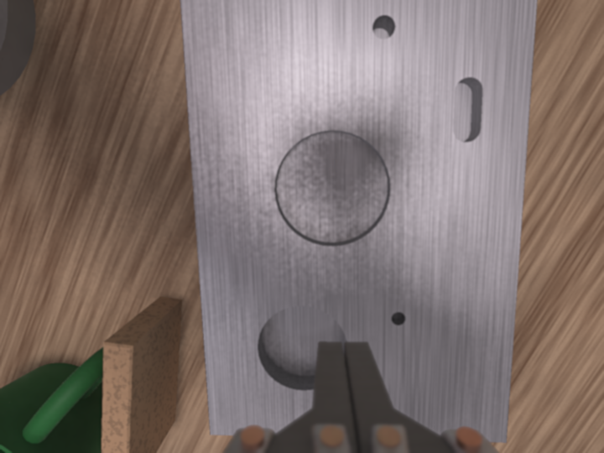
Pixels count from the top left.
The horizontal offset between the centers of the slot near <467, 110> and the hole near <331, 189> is 58 mm.
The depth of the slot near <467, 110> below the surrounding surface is 11 mm.
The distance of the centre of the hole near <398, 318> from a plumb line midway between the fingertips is 25 mm.
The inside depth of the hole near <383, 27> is 14 mm.
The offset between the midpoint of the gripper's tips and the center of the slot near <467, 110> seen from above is 91 mm.
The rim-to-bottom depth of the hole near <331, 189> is 8 mm.
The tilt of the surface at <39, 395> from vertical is 5 degrees.
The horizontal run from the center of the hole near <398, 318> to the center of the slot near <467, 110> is 86 mm.
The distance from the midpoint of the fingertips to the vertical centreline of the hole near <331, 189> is 48 mm.
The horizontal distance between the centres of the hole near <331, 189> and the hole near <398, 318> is 60 mm.
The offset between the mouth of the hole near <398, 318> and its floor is 6 mm.
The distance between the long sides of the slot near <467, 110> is 10 mm.
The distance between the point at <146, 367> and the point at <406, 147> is 145 mm.
